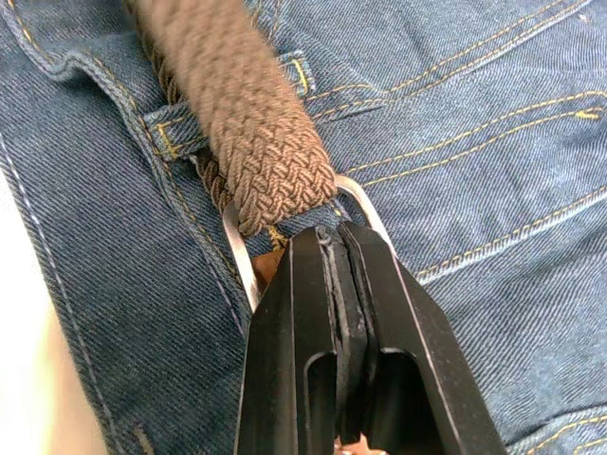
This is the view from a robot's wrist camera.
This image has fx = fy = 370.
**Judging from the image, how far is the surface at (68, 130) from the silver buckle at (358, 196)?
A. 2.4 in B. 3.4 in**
B

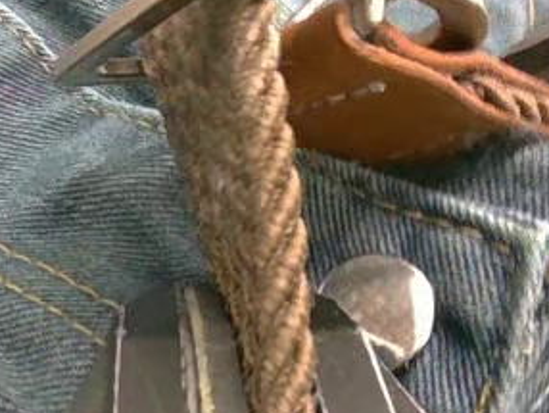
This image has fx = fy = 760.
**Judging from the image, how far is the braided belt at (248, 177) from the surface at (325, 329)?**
0.7 in

